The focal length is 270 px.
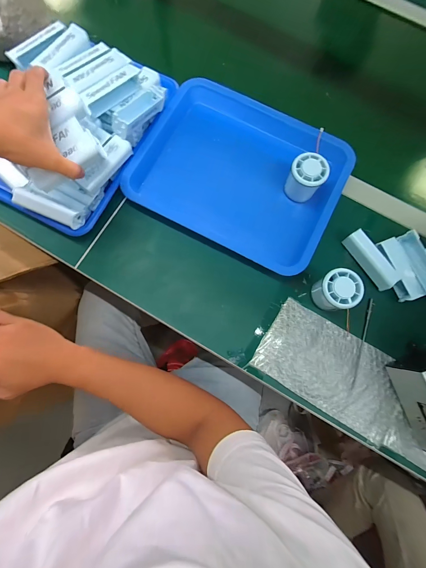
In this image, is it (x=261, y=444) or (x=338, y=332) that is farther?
(x=338, y=332)

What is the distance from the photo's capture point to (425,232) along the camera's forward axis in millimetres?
501

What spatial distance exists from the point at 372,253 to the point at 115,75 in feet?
1.598

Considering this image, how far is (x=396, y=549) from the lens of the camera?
0.623 m

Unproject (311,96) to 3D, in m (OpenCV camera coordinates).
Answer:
(0.333, -0.634, 0.902)

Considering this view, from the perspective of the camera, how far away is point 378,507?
669 millimetres

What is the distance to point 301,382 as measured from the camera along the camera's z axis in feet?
1.320

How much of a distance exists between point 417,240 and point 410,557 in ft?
2.369

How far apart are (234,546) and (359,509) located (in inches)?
28.97

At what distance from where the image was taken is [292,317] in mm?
421

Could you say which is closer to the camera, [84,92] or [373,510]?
[84,92]

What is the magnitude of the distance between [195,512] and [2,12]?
74.3 cm

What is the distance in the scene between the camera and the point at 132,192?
0.444m

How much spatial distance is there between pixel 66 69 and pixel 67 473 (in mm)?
558

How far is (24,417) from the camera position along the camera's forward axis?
677 mm

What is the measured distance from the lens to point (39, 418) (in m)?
0.696

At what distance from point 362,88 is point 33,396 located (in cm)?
129.0

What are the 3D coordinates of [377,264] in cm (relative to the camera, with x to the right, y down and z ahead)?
(25.5, -3.0, 41.5)

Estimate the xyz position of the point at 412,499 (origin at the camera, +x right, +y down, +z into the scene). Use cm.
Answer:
(48.5, 52.4, 65.0)

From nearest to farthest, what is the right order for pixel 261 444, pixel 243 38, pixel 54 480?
pixel 54 480, pixel 261 444, pixel 243 38

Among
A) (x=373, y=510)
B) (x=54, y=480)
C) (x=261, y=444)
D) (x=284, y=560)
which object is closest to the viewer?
(x=284, y=560)

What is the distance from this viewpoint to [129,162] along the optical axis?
0.444 meters

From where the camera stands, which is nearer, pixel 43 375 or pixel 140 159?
pixel 43 375
